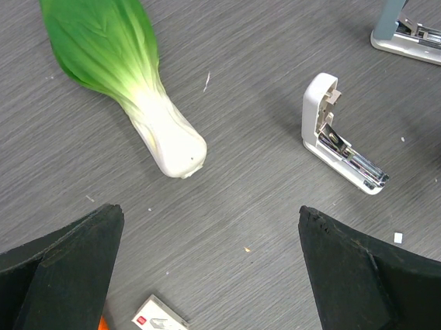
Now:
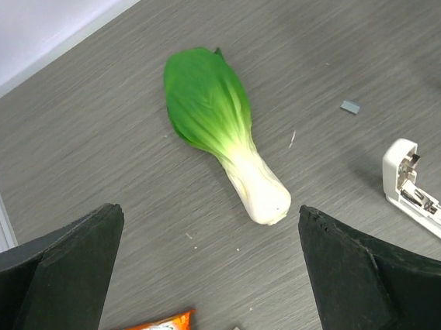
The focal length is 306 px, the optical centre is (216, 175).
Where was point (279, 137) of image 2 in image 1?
[192, 79]
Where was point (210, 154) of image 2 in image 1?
[109, 99]
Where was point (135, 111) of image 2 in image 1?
[6, 43]
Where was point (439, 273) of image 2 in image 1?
on the gripper
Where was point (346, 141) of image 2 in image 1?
[264, 84]
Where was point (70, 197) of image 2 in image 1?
out of view
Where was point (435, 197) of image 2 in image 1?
[348, 140]
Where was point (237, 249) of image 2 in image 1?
[149, 209]
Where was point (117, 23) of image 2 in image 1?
out of view
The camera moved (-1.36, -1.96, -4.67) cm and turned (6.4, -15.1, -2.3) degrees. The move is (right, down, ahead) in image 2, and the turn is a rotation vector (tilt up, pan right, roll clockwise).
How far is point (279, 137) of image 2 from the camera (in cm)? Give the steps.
Match in image 1: (192, 79)
Lens distortion: small
Without the rotation = (192, 79) rotated by (-6.4, 15.1, 2.3) degrees = (276, 115)
Shift in y = 115 − 137 = -22 px
Pixels from centre = 115 − 175 = -60 px
Depth = (focal length × move down − pixels from centre × move ahead) / shift = (306 × (-1.96) − (-60) × (-4.67)) / (-22) = (-599.76 − 280.2) / (-22) = -879.96 / (-22) = 40.0 cm
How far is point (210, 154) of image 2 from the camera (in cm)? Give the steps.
Match in image 1: (109, 99)
Lens distortion: small
Without the rotation = (109, 99) rotated by (-6.4, 15.1, 2.3) degrees = (197, 135)
Shift in y = 135 − 154 = -19 px
Pixels from centre = 135 − 175 = -40 px
Depth = (focal length × move down − pixels from centre × move ahead) / shift = (306 × (-1.96) − (-40) × (-4.67)) / (-19) = (-599.76 − 186.8) / (-19) = -786.56 / (-19) = 41.4 cm
